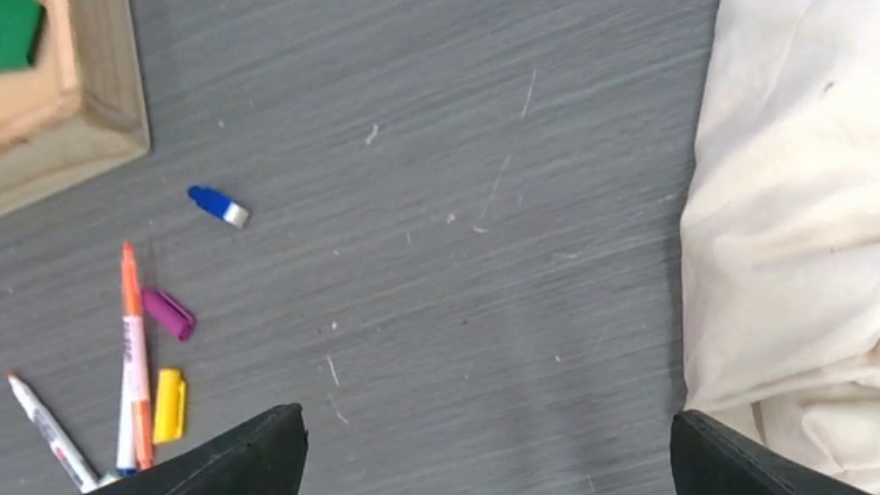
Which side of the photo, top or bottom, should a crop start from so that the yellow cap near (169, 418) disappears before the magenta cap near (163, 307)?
Bottom.

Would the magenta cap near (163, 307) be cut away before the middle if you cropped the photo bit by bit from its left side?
Yes.

